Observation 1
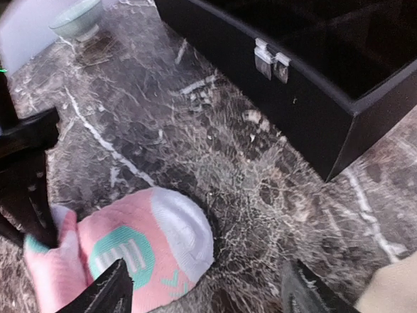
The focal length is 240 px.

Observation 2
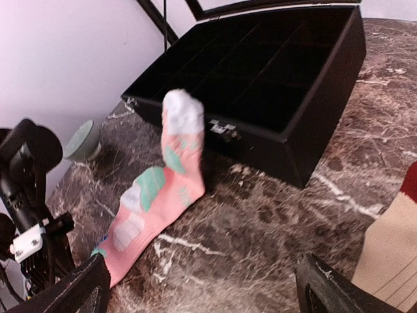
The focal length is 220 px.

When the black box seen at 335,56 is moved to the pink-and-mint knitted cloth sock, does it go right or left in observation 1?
Left

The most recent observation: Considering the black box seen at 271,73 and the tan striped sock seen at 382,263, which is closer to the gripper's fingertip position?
The tan striped sock

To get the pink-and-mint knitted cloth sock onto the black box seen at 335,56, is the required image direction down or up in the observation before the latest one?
Up

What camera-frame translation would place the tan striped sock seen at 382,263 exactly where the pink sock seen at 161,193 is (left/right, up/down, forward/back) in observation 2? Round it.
19 centimetres left, 4 centimetres up, 15 centimetres forward

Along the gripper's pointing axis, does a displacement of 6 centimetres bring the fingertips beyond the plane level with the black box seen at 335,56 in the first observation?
Nope

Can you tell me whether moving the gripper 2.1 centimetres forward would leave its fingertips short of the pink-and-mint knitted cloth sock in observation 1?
Yep

